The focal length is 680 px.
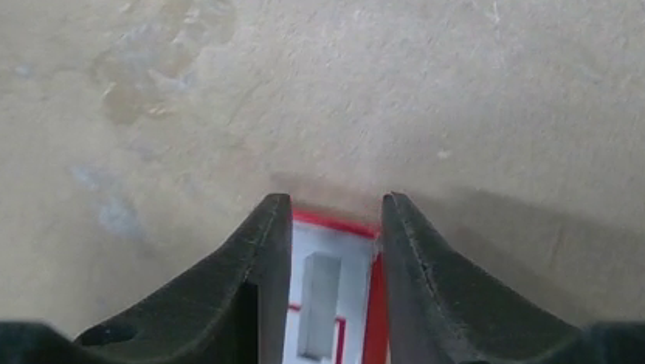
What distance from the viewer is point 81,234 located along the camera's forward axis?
0.735 ft

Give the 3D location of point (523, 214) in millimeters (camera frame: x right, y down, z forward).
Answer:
(47, 8, 158)

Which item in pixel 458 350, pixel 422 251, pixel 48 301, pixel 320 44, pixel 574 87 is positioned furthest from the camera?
pixel 48 301

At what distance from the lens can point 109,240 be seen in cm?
21.9

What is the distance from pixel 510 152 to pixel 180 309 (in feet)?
0.321

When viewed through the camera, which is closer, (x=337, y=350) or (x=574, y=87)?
(x=574, y=87)

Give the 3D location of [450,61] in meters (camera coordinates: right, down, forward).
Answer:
(0.031, -0.029, 0.160)

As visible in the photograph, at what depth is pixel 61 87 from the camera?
0.715 ft

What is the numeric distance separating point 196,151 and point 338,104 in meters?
0.048

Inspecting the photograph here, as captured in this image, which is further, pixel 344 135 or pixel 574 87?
pixel 344 135

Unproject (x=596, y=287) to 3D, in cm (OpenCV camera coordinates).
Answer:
(6.3, 2.4, 15.4)

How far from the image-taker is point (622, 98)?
14.4cm

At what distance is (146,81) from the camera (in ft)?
0.663

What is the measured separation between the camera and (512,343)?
0.234 feet

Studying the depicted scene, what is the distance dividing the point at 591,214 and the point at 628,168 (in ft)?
0.044

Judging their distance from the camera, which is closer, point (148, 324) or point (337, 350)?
point (148, 324)

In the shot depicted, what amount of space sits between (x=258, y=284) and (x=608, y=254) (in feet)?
0.305

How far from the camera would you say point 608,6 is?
14.2 cm

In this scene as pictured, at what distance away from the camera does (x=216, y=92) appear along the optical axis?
0.191 m

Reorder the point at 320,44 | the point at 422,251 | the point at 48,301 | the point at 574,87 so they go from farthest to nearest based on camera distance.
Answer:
1. the point at 48,301
2. the point at 320,44
3. the point at 574,87
4. the point at 422,251

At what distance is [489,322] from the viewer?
0.078 meters

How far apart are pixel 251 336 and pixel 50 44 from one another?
0.167m
